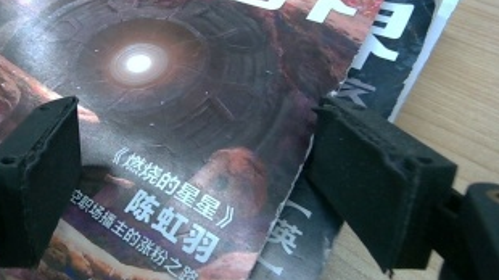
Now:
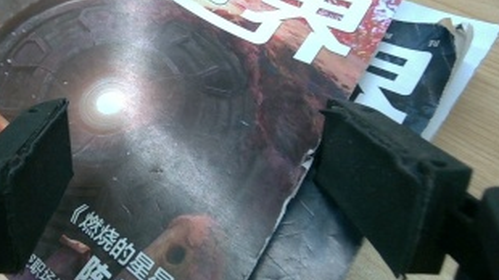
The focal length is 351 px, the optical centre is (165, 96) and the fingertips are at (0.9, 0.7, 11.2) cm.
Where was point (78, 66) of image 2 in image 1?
[107, 37]
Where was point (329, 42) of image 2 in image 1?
[336, 6]
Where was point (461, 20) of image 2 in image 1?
out of view
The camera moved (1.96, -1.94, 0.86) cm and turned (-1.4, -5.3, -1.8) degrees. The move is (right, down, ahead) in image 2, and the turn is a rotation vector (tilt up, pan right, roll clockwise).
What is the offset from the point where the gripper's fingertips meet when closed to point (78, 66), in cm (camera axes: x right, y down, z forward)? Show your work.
Match in image 1: (107, 37)
Lens distortion: small
Without the rotation = (107, 37) rotated by (1.4, 5.3, 1.8) degrees = (142, 28)
Shift in x = 142 − 78 = 64 px
Pixels from centre = 142 − 165 = -23 px
Depth = (focal length × move right − pixels from centre × move ahead) / shift = (351 × 1.96 − (-23) × 0.86) / 64 = (687.96 − (-19.78)) / 64 = 707.74 / 64 = 11.1 cm
Right of the camera = (x − centre x) × depth / focal length = (78 − 165) × 11.1 / 351 = -2.8 cm
Down from the camera = (y − centre y) × depth / focal length = (66 − 96) × 11.1 / 351 = -0.9 cm
From the fingertips = (right, down, depth) − fingertips = (-2.8, -0.9, 11.1) − (0.9, 0.7, 11.2) = (-3.7, -1.6, -0.1) cm
Between the fingers? maybe
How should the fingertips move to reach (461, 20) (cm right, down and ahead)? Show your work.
Match in image 1: out of view, so can't triangulate
Depth ≈ 13.3 cm
Right of the camera = (x − centre x) × depth / focal length = (461 − 165) × 13.3 / 351 = 11.2 cm
Down from the camera = (y − centre y) × depth / focal length = (20 − 96) × 13.3 / 351 = -2.9 cm
From the fingertips = (right, down, depth) − fingertips = (11.2, -2.9, 13.3) − (0.9, 0.7, 11.2) = (10.3, -3.6, 2.1) cm
Between the fingers? no
